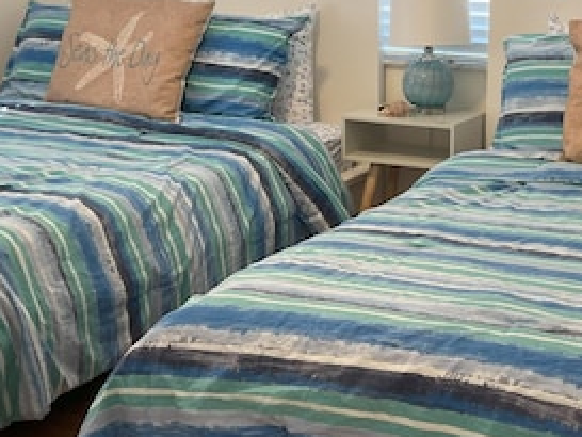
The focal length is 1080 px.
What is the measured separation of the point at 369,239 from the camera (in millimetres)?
2203

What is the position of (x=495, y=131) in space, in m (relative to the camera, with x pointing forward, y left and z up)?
(3.14, -0.60, 0.26)

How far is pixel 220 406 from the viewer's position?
5.94ft

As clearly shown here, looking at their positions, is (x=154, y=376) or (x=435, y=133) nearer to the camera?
(x=154, y=376)

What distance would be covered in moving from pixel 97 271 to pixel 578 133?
1237mm

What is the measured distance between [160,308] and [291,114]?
1.08 meters

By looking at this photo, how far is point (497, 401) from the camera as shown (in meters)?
1.57

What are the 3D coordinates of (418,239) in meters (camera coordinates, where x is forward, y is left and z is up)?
(2.19, -0.26, -0.04)

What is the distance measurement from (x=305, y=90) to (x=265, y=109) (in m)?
0.19

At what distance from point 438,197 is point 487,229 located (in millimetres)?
312

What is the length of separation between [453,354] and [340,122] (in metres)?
2.17

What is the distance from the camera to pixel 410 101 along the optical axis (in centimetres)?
346

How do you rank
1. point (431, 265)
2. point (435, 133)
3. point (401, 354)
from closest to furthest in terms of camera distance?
point (401, 354), point (431, 265), point (435, 133)

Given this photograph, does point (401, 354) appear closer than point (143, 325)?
Yes

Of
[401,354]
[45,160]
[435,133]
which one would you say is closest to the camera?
[401,354]

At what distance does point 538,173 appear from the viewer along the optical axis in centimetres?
266

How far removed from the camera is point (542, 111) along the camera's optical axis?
291 cm

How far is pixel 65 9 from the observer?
3.91 meters

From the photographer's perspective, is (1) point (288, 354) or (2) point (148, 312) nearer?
(1) point (288, 354)

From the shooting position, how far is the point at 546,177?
2.62 m

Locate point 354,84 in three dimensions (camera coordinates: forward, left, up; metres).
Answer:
(3.67, -0.22, 0.46)

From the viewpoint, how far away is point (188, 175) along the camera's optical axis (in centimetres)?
292

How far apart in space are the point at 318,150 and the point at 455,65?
1.94ft
